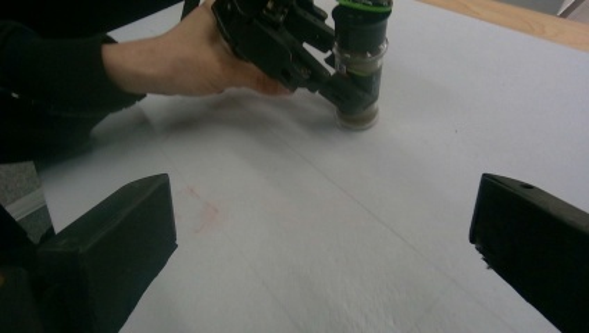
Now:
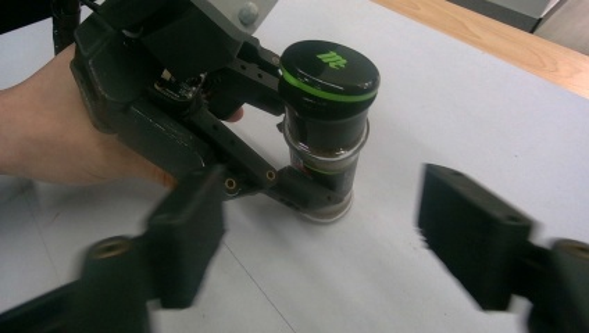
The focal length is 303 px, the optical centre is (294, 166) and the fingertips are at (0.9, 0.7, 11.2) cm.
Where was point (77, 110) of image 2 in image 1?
[205, 40]
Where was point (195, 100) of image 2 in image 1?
[281, 25]
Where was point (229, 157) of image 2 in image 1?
[303, 59]
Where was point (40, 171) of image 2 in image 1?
[181, 82]
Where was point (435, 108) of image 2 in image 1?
[440, 59]
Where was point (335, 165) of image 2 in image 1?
[367, 67]
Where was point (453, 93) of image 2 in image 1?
[454, 48]
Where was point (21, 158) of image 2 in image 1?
[172, 72]
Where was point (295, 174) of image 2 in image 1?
[340, 77]
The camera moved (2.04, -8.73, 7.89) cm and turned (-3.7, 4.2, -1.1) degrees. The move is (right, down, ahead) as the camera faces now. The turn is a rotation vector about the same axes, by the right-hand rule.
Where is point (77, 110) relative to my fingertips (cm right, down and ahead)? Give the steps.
In image 1: (205, 40)
Lens distortion: small
Corrected for the turn = (205, 40) rotated by (3.7, -4.2, 1.1) degrees = (180, 11)
Disparity in x = 180 - 77 = 103 px
Pixels from centre = 180 - 294 = -114 px
Depth = (focal length * move right - pixels from centre * move ahead) / disparity = (303 * 2.04 - (-114) * 7.89) / 103 = (618.12 - (-899.46)) / 103 = 1517.58 / 103 = 14.7 cm
Right of the camera = (x - centre x) * depth / focal length = (77 - 294) * 14.7 / 303 = -10.5 cm
Down from the camera = (y - centre y) * depth / focal length = (110 - 166) * 14.7 / 303 = -2.7 cm
From the fingertips = (right, down, depth) - fingertips = (-10.5, -2.7, 14.7) - (0.9, 0.7, 11.2) = (-11.4, -3.4, 3.5) cm
Between the fingers? no
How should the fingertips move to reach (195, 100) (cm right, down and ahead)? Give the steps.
In image 1: (281, 25)
Lens distortion: small
Corrected for the turn = (281, 25) rotated by (3.7, -4.2, 1.1) degrees = (261, -1)
Disparity in y = -1 - 100 = -101 px
Pixels from centre = -1 - 166 = -167 px
Depth = (focal length * move down - pixels from centre * move ahead) / disparity = (303 * (-8.73) - (-167) * 7.89) / (-101) = (-2645.19 - (-1317.63)) / (-101) = -1327.56 / (-101) = 13.1 cm
Right of the camera = (x - centre x) * depth / focal length = (195 - 294) * 13.1 / 303 = -4.3 cm
Down from the camera = (y - centre y) * depth / focal length = (100 - 166) * 13.1 / 303 = -2.9 cm
From the fingertips = (right, down, depth) - fingertips = (-4.3, -2.9, 13.1) - (0.9, 0.7, 11.2) = (-5.2, -3.6, 1.9) cm
Between the fingers? no
